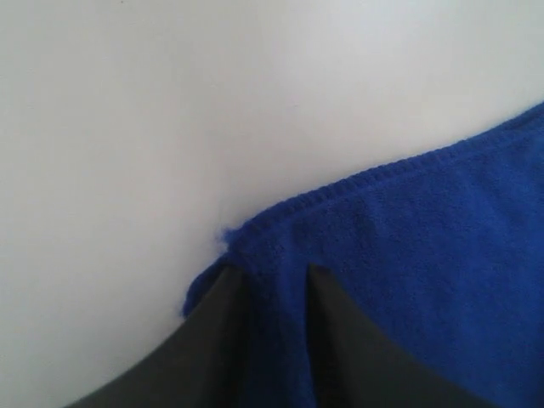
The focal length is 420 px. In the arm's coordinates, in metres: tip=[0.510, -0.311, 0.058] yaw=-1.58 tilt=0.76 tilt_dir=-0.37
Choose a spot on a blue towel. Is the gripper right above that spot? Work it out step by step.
Blue towel: at (429, 237)
Going straight down, the gripper lands at: (261, 300)
Offset right in the image: about 0.065 m
Offset up in the image: about 0.025 m
Image right, in the arm's axes = (cos(yaw), sin(yaw)) = (cos(-1.58), sin(-1.58)) = (-0.009, -1.000)
Image up, in the arm's axes = (-sin(yaw), cos(yaw)) = (1.000, -0.009)
Move = offset right * image right + offset up * image up = 0.065 * (-0.009, -1.000) + 0.025 * (1.000, -0.009) = (0.024, -0.065) m
Target = tip + move = (0.510, -0.311) + (0.024, -0.065) = (0.534, -0.376) m
Distance to move = sqrt(0.024^2 + (-0.065)^2) = 0.069 m
Lined up (within 0.02 m)? 0.069 >= 0.02, so no
